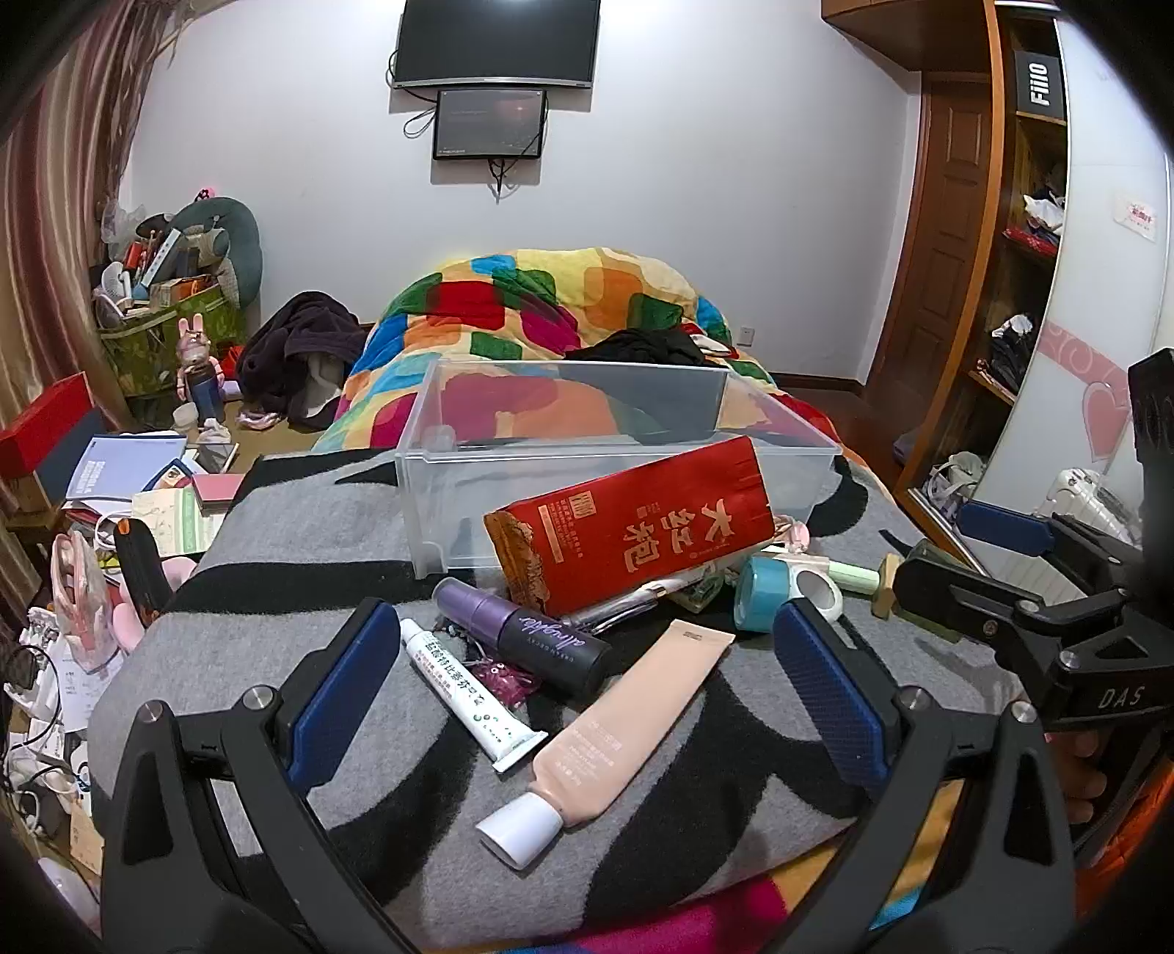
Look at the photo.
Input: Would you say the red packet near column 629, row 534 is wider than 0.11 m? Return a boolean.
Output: False
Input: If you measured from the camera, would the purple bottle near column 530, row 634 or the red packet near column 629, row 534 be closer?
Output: the purple bottle
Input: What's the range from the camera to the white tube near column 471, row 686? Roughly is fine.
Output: 16 cm or so.
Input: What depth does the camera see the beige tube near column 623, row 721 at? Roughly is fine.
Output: The depth is 16 cm.
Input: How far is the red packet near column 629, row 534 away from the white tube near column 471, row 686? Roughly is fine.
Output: About 10 cm, straight-line.
